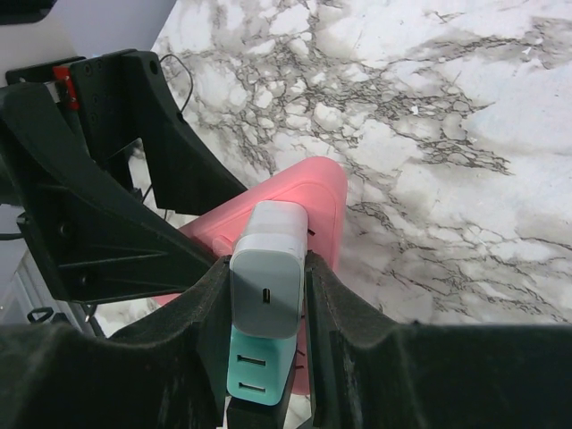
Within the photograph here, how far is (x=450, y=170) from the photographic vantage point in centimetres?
26.7

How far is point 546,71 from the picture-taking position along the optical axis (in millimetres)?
247

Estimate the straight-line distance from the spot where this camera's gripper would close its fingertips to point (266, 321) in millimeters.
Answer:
25

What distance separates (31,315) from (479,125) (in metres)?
0.597

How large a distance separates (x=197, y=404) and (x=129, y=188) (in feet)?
0.613

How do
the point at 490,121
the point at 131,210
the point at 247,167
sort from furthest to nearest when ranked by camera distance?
the point at 247,167 > the point at 490,121 > the point at 131,210

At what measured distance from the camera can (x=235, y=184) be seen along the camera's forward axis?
22.2cm

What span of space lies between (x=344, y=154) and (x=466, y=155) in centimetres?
10.3

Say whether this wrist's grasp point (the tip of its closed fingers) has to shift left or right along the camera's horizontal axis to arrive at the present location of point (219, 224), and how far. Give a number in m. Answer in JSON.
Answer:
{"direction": "left", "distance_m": 0.028}

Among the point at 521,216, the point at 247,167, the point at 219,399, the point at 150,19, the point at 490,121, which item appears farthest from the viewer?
the point at 150,19

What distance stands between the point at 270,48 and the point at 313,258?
34.8 centimetres

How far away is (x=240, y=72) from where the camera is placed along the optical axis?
0.428m

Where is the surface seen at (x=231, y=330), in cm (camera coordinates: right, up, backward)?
(-2.2, -4.2, -13.1)

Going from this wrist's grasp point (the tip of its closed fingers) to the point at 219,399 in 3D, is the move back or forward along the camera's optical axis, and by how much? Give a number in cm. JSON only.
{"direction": "back", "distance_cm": 4.1}

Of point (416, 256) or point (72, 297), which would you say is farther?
point (416, 256)

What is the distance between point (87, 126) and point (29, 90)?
0.047m

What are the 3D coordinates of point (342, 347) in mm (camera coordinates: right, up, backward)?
(10, -24, -64)

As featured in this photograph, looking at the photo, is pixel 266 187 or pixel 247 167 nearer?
pixel 266 187

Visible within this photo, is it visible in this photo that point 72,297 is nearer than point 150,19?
Yes

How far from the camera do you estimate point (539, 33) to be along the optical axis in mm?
256

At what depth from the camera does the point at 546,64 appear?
0.248 meters

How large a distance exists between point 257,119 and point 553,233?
0.959 feet

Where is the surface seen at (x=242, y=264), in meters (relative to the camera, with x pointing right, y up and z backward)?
(-0.016, -0.017, -0.126)

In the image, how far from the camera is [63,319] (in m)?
0.502

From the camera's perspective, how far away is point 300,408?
0.287 metres

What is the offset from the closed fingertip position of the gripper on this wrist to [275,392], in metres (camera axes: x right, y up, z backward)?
(0.000, -0.059, -0.006)

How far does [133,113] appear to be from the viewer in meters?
0.209
